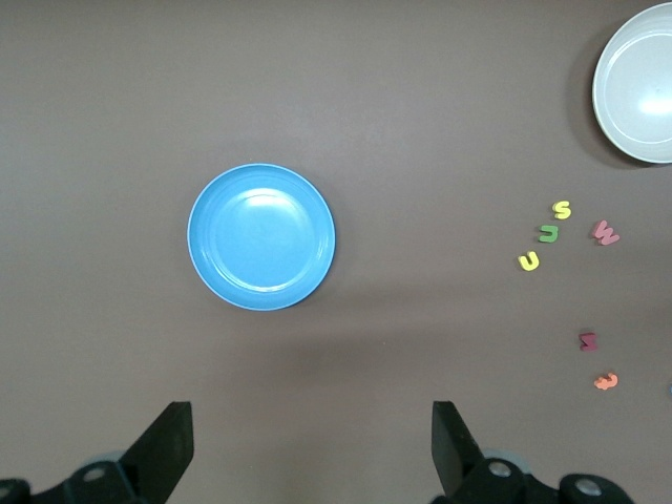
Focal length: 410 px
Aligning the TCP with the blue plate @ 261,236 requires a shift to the left.
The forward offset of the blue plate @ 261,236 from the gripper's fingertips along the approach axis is 40.4 centimeters.
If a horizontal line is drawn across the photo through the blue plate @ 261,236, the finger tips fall below it.
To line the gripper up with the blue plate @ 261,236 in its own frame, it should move 9.7 centimeters left and 5.4 centimeters up.
